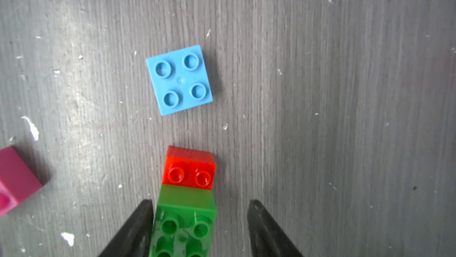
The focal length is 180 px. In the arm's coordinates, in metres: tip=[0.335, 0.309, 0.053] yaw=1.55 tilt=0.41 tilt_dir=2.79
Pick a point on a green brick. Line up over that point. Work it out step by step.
Green brick: at (183, 225)
Spot straight below the gripper: (208, 208)
Error right in the image ≈ -0.013 m
Error up in the image ≈ -0.005 m
Image right, in the arm's axes = (cos(yaw), sin(yaw)) = (cos(1.55), sin(1.55)) = (0.021, 1.000)
Image up, in the arm's axes = (-sin(yaw), cos(yaw)) = (-1.000, 0.021)
Move = error right · image right + error up · image up = -0.013 · (0.021, 1.000) + (-0.005) · (-1.000, 0.021) = (0.005, -0.013) m
Goal = tip + move = (0.335, 0.309) + (0.005, -0.013) = (0.340, 0.296) m
Length of the move = √(0.005² + (-0.013)²) = 0.014 m
Lined up to begin with (within 0.02 m)? 0.014 < 0.02, so yes
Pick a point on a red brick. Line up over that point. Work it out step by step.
Red brick: at (188, 171)
Spot straight below the gripper: (208, 208)
Error right in the image ≈ -0.010 m
Error up in the image ≈ 0.013 m
Image right, in the arm's axes = (cos(yaw), sin(yaw)) = (cos(1.55), sin(1.55)) = (0.021, 1.000)
Image up, in the arm's axes = (-sin(yaw), cos(yaw)) = (-1.000, 0.021)
Move = error right · image right + error up · image up = -0.010 · (0.021, 1.000) + 0.013 · (-1.000, 0.021) = (-0.013, -0.010) m
Goal = tip + move = (0.335, 0.309) + (-0.013, -0.010) = (0.322, 0.299) m
Length of the move = √((-0.013)² + (-0.010)²) = 0.016 m
Lined up to begin with (within 0.02 m)? 0.016 < 0.02, so yes
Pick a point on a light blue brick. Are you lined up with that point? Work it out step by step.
Light blue brick: at (178, 80)
Spot straight below the gripper: (208, 208)
Error right in the image ≈ -0.016 m
Error up in the image ≈ 0.063 m
Image right, in the arm's axes = (cos(yaw), sin(yaw)) = (cos(1.55), sin(1.55)) = (0.021, 1.000)
Image up, in the arm's axes = (-sin(yaw), cos(yaw)) = (-1.000, 0.021)
Move = error right · image right + error up · image up = -0.016 · (0.021, 1.000) + 0.063 · (-1.000, 0.021) = (-0.063, -0.015) m
Goal = tip + move = (0.335, 0.309) + (-0.063, -0.015) = (0.272, 0.294) m
Length of the move = √((-0.063)² + (-0.015)²) = 0.065 m
Lined up (within 0.02 m)? 0.065 ≥ 0.02, so no
